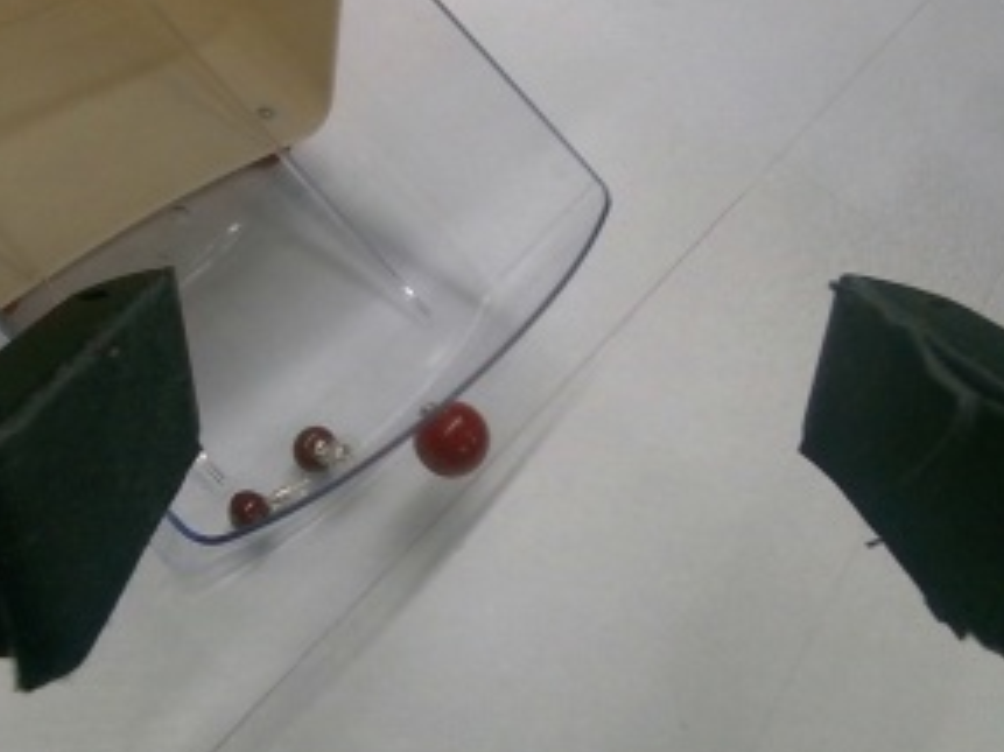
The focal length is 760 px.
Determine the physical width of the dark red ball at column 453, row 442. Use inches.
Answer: Roughly 0.6 in
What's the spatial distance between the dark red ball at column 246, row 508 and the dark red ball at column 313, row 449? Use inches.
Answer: Roughly 0.9 in
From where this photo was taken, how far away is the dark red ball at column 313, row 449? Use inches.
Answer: Roughly 7.4 in
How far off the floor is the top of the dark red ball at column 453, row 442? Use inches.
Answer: Roughly 1.3 in
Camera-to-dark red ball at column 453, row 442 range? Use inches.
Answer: Roughly 6.6 in
